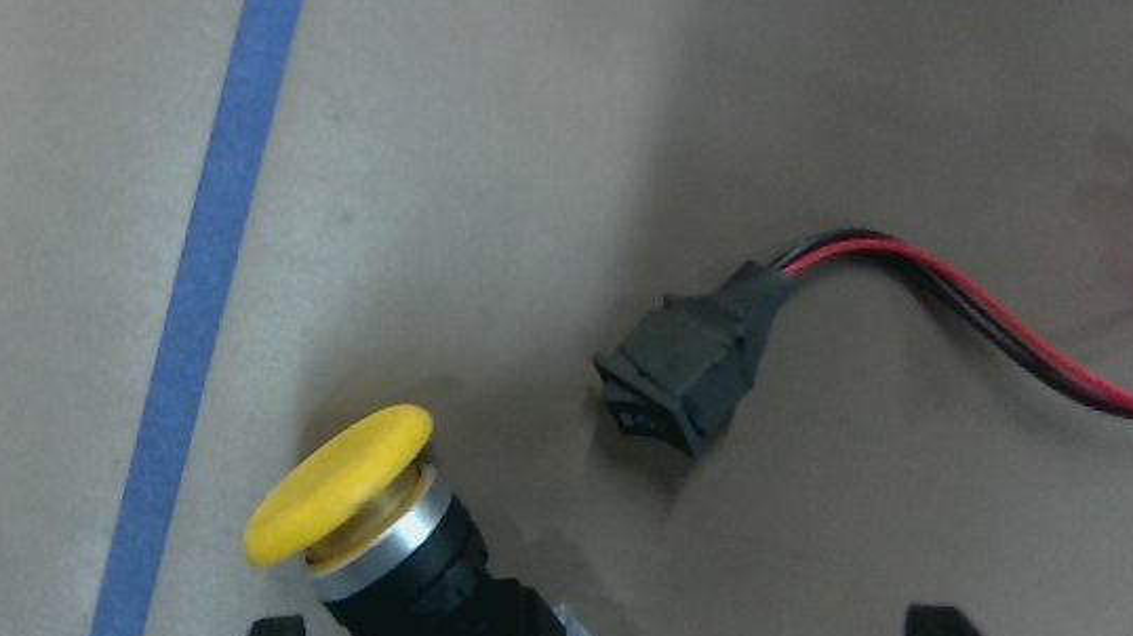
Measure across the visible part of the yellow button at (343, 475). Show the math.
Real span: about 3.8 cm
Endpoints: (248, 554), (423, 409)
Apparent span = sqrt((423 - 248)^2 + (554 - 409)^2) = 227 px
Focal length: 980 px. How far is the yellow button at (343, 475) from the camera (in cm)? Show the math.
Distance = focal length * real span / apparent span = 980 * 3.8 / 227 = 16.4 cm
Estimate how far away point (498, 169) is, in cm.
18.2
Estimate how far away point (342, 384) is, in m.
0.19
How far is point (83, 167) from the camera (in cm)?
18.0
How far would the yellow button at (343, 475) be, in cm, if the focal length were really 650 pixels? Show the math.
Distance = focal length * real span / apparent span = 650 * 3.8 / 227 = 10.9 cm
